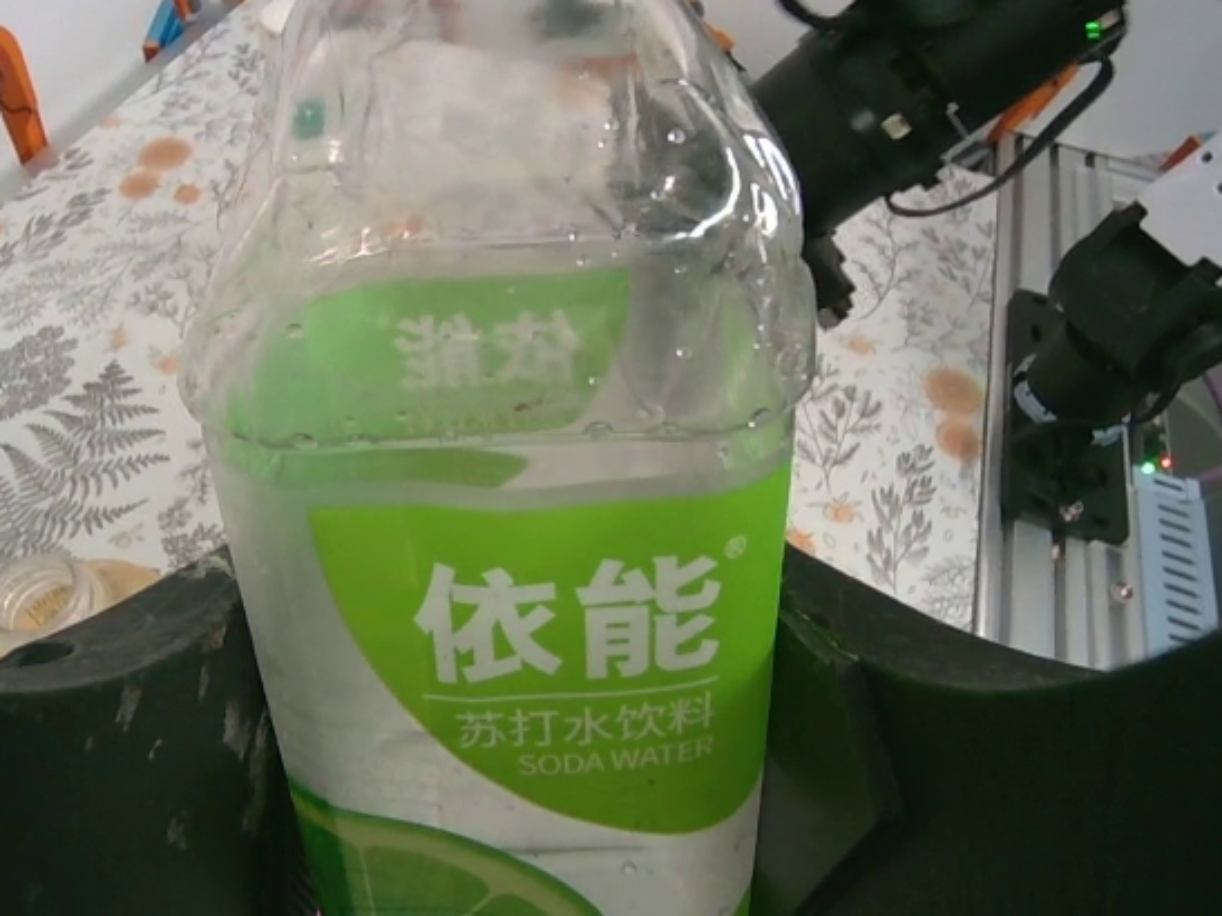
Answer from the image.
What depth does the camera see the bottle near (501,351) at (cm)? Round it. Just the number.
7
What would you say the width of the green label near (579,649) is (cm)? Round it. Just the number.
4
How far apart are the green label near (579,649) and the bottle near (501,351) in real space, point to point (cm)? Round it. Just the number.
3
